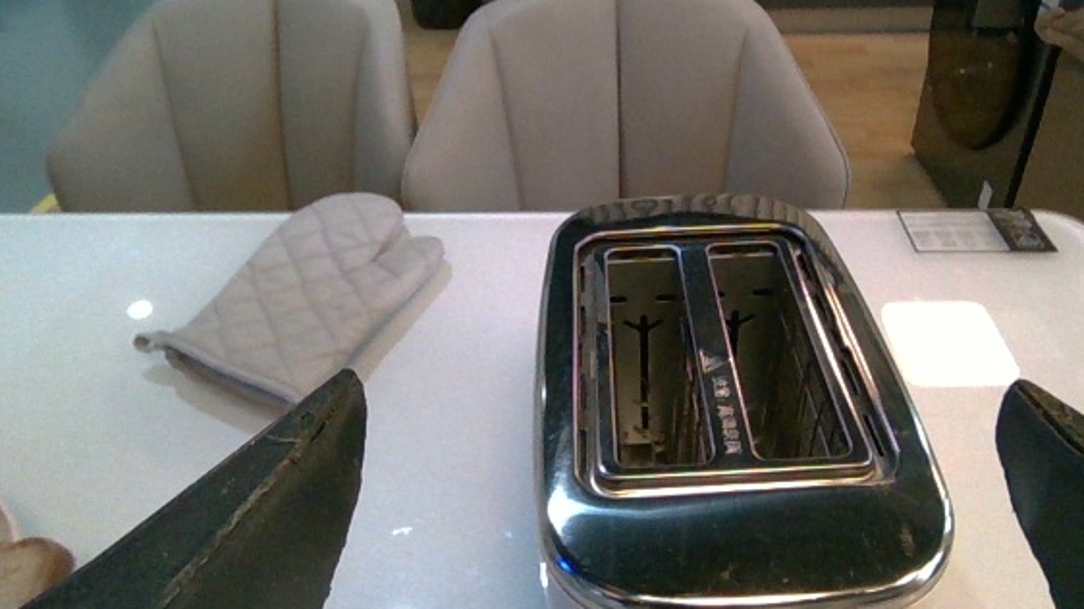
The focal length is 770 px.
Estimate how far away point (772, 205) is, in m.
0.43
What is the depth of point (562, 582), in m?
0.25
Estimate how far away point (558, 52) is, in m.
0.89
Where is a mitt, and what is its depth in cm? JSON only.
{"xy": [299, 291], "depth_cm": 63.6}
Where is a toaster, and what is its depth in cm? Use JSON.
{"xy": [741, 529], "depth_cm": 26.0}
